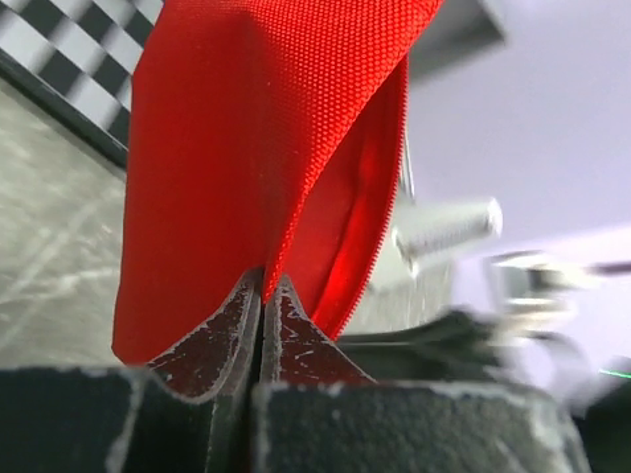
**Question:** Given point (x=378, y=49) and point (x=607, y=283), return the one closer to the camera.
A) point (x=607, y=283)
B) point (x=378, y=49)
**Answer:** B

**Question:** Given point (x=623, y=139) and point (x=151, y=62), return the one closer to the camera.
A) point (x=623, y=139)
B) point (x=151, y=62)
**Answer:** B

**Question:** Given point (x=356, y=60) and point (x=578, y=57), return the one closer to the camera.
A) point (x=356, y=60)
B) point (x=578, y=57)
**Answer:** A

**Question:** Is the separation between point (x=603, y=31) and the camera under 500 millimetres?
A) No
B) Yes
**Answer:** A

